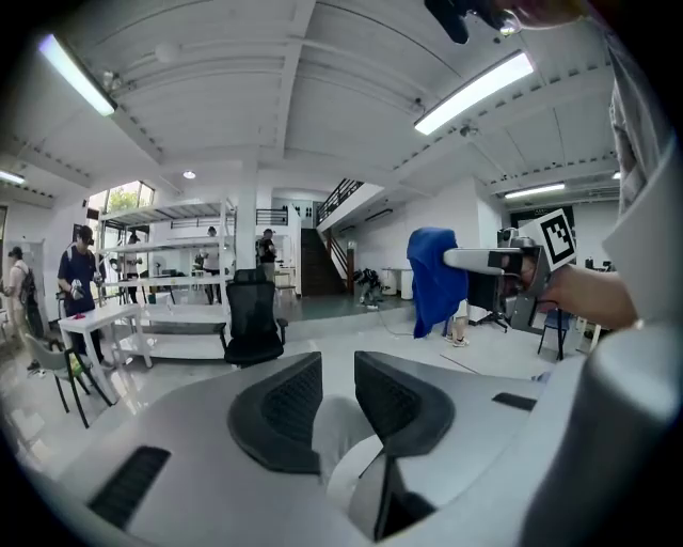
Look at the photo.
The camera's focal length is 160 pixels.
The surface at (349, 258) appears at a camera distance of 4.62 meters.
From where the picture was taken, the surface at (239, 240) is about 1.86 meters away.
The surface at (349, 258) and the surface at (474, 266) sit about 4.49 meters from each other.
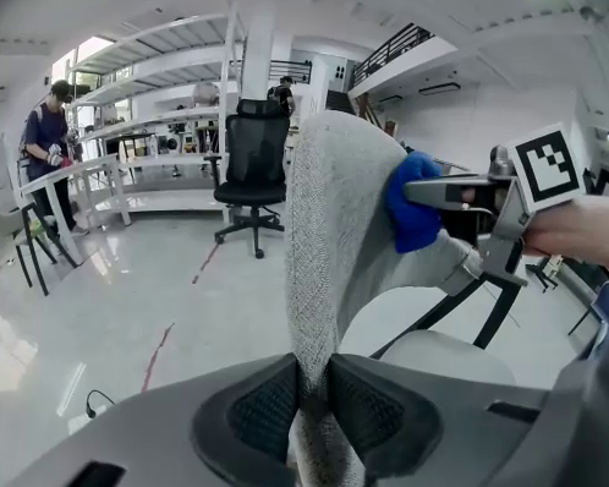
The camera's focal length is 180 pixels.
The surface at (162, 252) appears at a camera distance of 1.28 meters.
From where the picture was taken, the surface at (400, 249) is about 0.24 meters away.
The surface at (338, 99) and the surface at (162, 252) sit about 6.89 meters from each other.
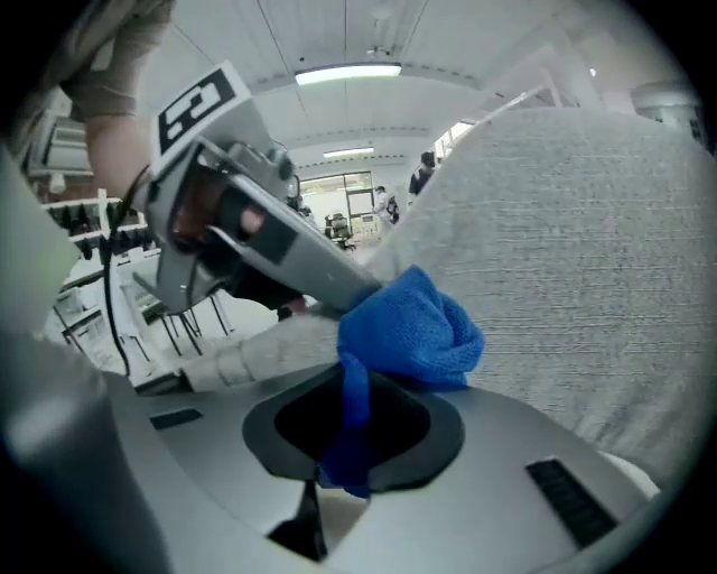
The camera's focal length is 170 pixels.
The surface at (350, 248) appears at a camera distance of 5.36 meters.
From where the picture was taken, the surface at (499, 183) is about 0.10 meters away.
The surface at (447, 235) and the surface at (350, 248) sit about 5.37 meters from each other.
